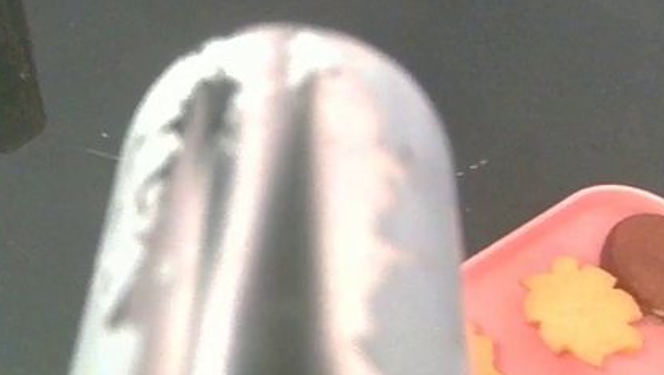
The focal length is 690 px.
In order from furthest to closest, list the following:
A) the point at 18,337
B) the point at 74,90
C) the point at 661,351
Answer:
the point at 74,90, the point at 661,351, the point at 18,337

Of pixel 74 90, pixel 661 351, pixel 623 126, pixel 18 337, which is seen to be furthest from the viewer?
pixel 623 126

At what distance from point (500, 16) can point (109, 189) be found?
23.9cm

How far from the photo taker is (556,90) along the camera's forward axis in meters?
0.37

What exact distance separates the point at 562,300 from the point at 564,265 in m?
0.01

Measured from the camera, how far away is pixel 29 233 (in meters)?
0.29

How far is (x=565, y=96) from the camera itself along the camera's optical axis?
370 millimetres

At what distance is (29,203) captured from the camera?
300 mm

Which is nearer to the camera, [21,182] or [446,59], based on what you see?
[21,182]

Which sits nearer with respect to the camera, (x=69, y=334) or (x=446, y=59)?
(x=69, y=334)

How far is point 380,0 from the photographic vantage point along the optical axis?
0.40 m

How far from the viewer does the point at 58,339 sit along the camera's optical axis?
0.27 m

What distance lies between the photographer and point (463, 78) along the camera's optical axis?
0.37 metres

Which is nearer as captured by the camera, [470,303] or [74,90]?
[470,303]

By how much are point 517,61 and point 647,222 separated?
4.49 inches

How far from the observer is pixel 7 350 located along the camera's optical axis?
0.26m

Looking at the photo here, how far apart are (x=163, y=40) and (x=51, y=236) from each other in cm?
12.9

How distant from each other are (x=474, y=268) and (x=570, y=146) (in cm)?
9.5

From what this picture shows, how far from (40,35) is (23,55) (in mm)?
279

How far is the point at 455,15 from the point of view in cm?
39.7

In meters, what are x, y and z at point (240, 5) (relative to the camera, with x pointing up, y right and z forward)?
(0.104, -0.053, 0.386)

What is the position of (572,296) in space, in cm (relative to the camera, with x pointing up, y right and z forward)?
(-4.1, 9.2, 28.8)

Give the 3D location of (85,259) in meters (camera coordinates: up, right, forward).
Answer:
(-0.031, -0.105, 0.288)
